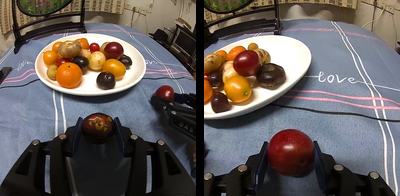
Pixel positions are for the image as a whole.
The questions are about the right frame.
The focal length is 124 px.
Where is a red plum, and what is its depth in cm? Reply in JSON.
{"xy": [290, 152], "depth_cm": 9.0}
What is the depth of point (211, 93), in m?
0.175
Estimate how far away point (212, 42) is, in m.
0.408
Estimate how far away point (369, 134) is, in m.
0.125
